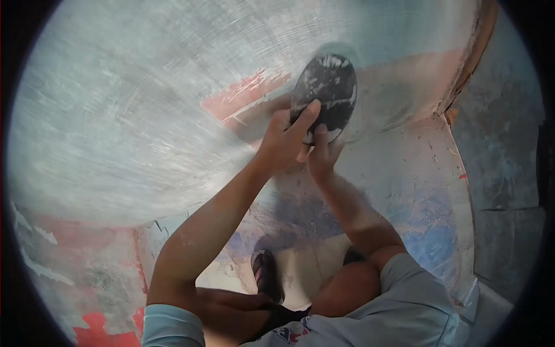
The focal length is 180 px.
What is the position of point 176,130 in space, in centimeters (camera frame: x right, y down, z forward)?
(-22.8, -7.8, 34.1)

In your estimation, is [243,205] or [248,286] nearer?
[243,205]

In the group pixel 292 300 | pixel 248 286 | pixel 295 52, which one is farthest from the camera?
pixel 248 286

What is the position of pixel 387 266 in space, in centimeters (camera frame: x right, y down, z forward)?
(17.7, 16.4, 21.7)

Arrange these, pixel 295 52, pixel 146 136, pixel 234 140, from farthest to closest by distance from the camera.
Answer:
pixel 234 140 → pixel 146 136 → pixel 295 52

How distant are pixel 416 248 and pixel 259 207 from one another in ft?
2.15

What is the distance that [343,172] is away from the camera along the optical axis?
0.62 metres

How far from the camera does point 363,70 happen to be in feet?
0.99

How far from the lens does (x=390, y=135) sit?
582mm

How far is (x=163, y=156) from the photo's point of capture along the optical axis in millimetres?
403

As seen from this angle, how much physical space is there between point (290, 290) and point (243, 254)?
0.837ft

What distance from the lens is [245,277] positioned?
0.66m

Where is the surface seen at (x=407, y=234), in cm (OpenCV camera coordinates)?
(45.4, 24.2, 47.5)

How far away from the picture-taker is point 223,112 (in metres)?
0.34

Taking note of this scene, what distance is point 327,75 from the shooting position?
21.9cm

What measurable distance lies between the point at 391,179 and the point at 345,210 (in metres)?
0.34

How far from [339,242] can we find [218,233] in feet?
1.63

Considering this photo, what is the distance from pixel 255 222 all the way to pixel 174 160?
41.8cm

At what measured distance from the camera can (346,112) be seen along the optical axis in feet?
0.90

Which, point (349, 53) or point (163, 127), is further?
point (163, 127)

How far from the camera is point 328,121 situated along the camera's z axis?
0.911 ft

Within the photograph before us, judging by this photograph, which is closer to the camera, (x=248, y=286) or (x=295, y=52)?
(x=295, y=52)

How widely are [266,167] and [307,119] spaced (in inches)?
3.66
